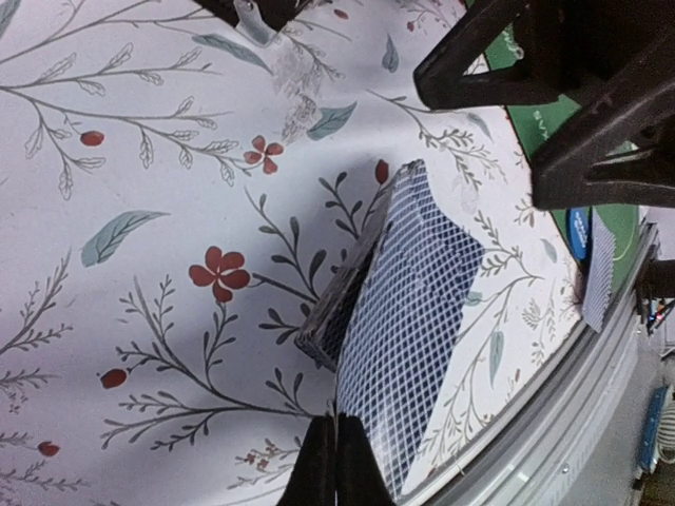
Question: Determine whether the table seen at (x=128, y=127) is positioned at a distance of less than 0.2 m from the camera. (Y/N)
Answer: Y

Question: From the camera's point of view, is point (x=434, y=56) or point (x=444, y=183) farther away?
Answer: point (x=444, y=183)

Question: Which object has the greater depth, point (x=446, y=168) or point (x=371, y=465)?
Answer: point (x=446, y=168)

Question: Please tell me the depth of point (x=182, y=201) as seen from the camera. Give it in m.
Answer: 0.111 m

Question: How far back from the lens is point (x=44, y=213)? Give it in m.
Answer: 0.087 m

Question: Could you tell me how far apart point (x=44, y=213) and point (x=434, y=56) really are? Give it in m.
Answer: 0.132 m

